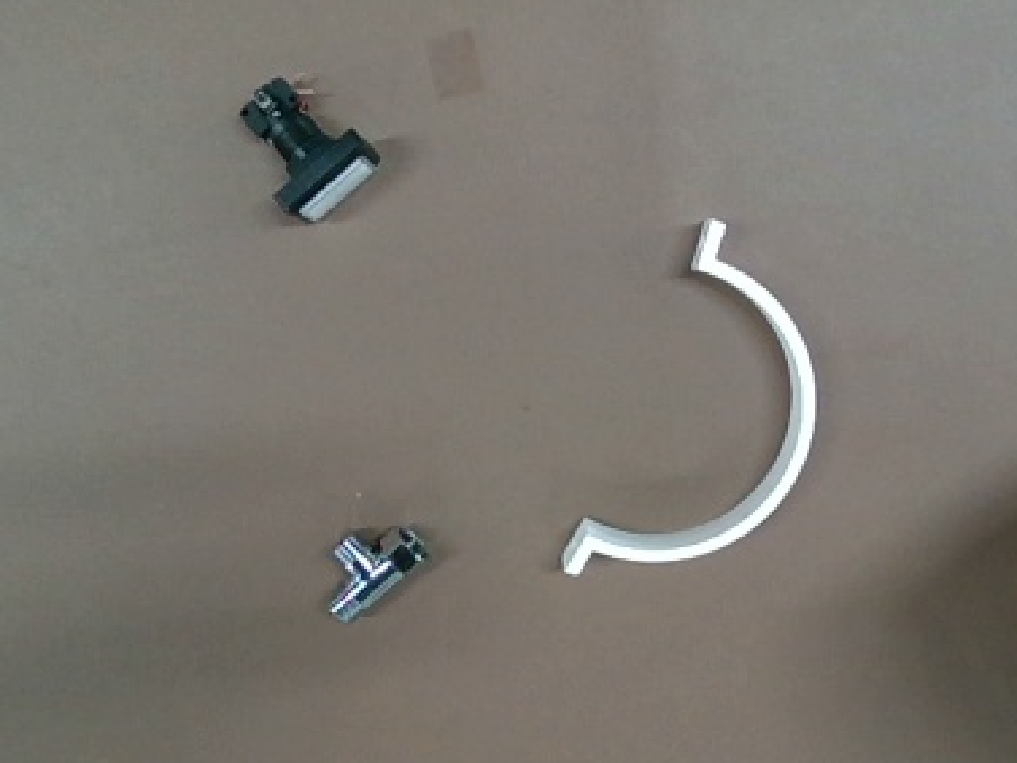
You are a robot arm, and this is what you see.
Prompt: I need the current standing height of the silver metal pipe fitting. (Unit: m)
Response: 0.016 m

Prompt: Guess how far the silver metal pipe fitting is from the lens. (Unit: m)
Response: 0.545 m

